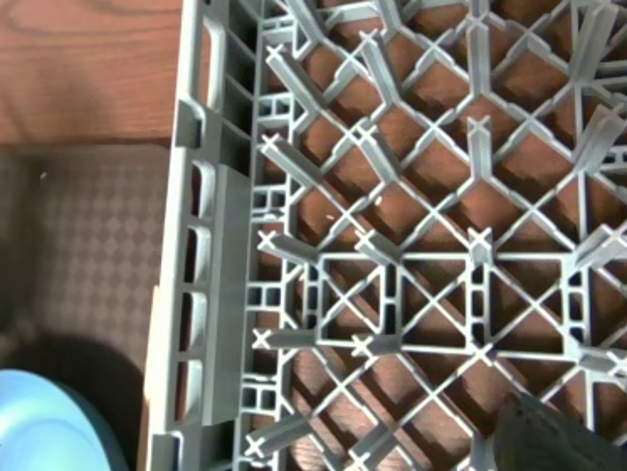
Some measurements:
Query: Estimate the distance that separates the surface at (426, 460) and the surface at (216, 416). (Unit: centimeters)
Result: ~12.7 centimeters
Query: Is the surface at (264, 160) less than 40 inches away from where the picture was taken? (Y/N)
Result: Y
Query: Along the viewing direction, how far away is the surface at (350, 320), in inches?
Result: ~13.8 inches
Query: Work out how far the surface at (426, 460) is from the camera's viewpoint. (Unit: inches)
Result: ~12.9 inches
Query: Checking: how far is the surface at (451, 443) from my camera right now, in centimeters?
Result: ~32.6 centimeters
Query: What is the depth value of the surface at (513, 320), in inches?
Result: ~12.6 inches
